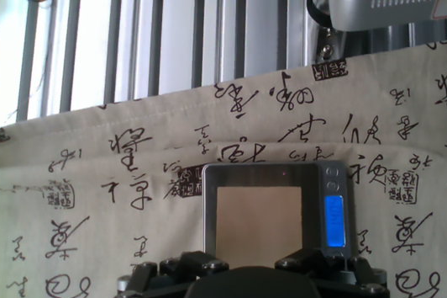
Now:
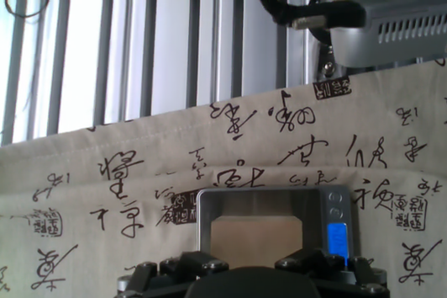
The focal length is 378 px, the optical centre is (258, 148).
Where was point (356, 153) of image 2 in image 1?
[352, 131]
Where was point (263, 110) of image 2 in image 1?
[264, 90]
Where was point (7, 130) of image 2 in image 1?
[21, 108]
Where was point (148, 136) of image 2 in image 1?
[156, 114]
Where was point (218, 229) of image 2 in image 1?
[224, 198]
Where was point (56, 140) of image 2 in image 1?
[69, 117]
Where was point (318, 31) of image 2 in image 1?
[317, 13]
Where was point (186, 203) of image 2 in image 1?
[192, 177]
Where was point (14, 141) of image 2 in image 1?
[29, 118]
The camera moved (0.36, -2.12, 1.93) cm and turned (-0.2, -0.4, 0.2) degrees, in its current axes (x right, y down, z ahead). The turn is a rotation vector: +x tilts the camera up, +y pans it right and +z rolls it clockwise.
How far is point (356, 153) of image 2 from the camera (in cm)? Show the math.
Same point in image 1: (352, 131)
Lens distortion: small
Without the rotation = (352, 131) rotated by (0.2, 0.4, -0.2) degrees = (355, 129)
Shift in y = 129 - 153 = -24 px
Pixels from centre = 129 - 148 = -19 px
Depth = (focal length * move down - pixels from centre * move ahead) / shift = (378 * (-2.12) - (-19) * 1.93) / (-24) = (-801.36 - (-36.67)) / (-24) = -764.69 / (-24) = 31.9 cm
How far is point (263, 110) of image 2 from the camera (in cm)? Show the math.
Same point in image 1: (264, 90)
Lens distortion: small
Without the rotation = (264, 90) rotated by (0.2, 0.4, -0.2) degrees = (266, 89)
Shift in y = 89 - 110 = -21 px
Pixels from centre = 89 - 148 = -59 px
Depth = (focal length * move down - pixels from centre * move ahead) / shift = (378 * (-2.12) - (-59) * 1.93) / (-21) = (-801.36 - (-113.87)) / (-21) = -687.49 / (-21) = 32.7 cm
